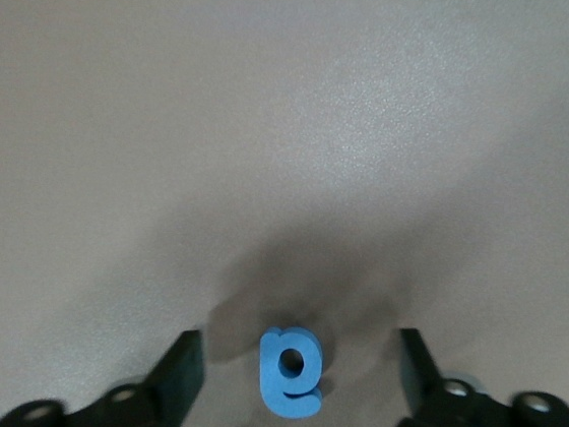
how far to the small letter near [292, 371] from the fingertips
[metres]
Approximately 0.013 metres.
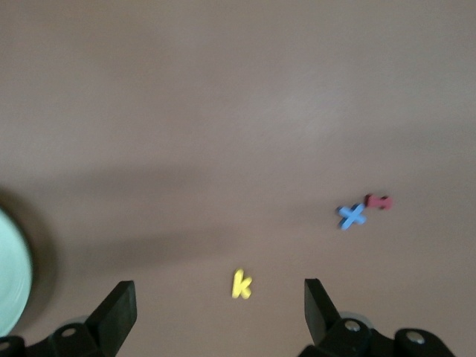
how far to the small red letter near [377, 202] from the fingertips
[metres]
Approximately 0.283 metres.
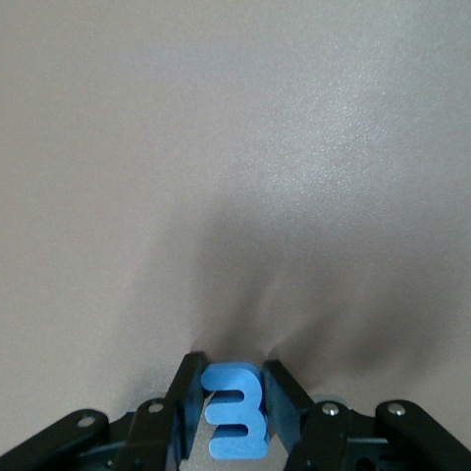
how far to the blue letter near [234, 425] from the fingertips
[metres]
Approximately 0.020 metres.
